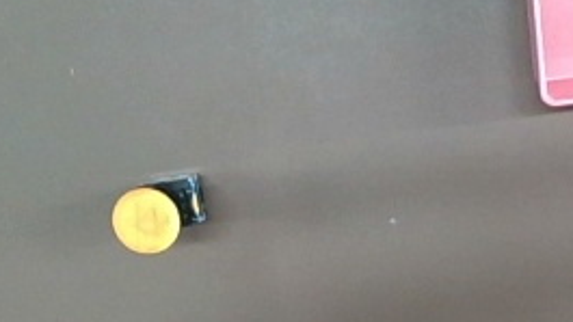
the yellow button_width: 40 mm
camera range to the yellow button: 485 mm
